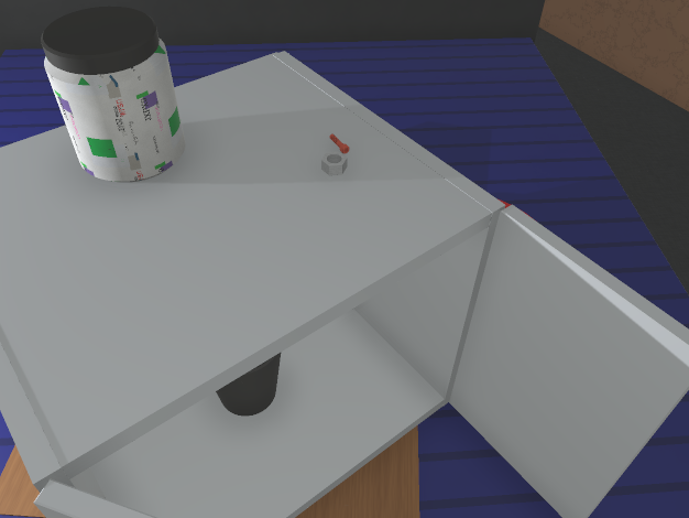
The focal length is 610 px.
Straight-line distance, the nut at 334,163 to pixel 178,505 in m? Round it.
Answer: About 0.37 metres
Note to self: check how much farther pixel 168,452 is from the camera than the nut at 334,163. Give it in m. Round it.
Answer: About 0.13 metres
Relative to the camera, is pixel 383,143 nearer than the jar at 115,92?
Answer: No
